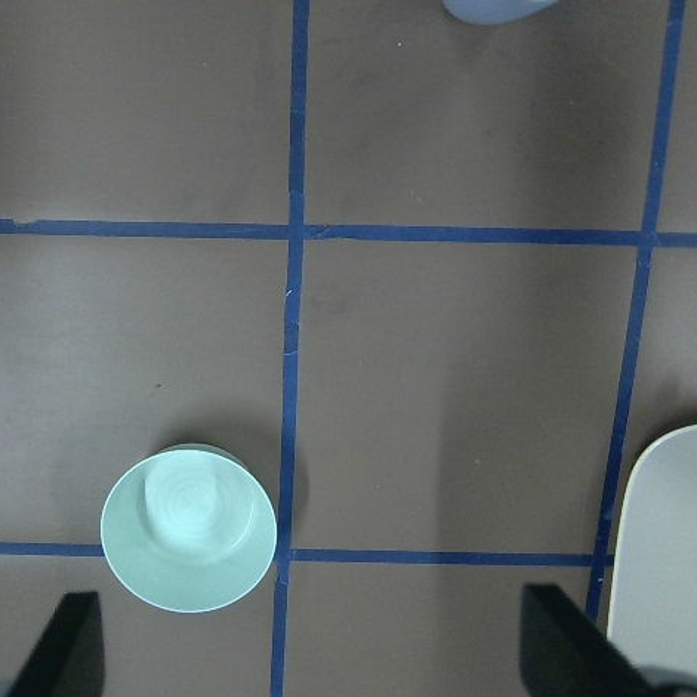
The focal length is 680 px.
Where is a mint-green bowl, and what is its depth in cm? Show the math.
Location: (188, 518)
Edges: (133, 466), (242, 595)
Size in the image = √((242 − 133)² + (595 − 466)²) = 169 px
True size ≈ 11.8 cm
Distance from the camera = focal length × true size / size in the image = 680 × 11.8 / 169 = 47.5 cm
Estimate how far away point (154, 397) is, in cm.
48.9
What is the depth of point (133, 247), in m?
0.47
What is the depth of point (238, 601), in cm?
52.5
